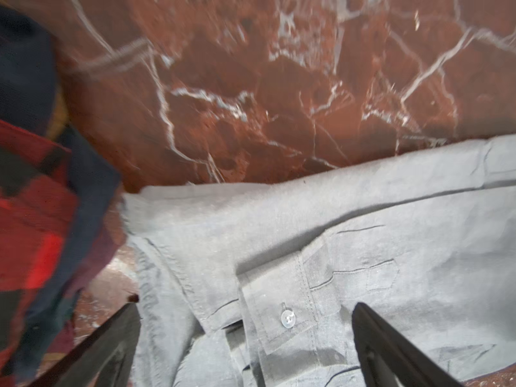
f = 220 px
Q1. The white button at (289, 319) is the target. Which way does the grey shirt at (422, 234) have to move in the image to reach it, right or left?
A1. left

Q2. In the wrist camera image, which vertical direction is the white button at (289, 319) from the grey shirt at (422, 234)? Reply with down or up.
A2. down

